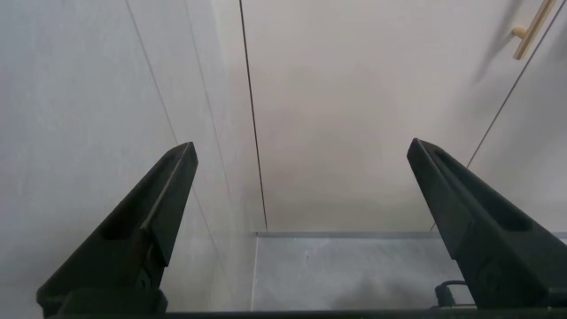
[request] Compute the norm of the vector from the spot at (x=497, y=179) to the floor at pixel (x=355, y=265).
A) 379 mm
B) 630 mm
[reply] A
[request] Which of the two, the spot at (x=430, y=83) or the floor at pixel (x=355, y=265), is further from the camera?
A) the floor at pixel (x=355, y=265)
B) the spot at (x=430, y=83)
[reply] A
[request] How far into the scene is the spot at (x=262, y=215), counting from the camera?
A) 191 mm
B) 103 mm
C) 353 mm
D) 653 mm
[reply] D
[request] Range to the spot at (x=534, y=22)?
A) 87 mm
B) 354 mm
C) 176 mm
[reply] B
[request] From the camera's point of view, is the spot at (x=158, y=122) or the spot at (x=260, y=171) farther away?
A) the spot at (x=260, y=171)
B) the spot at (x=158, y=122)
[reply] A
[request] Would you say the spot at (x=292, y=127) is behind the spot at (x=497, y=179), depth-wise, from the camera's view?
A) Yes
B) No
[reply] B
